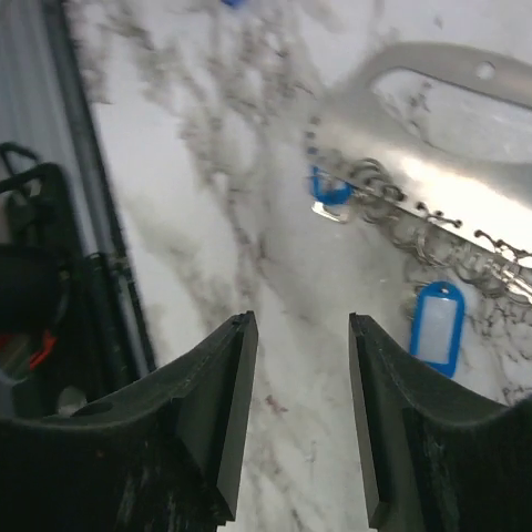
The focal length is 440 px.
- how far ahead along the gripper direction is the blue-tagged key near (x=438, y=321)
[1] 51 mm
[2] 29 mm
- [2]
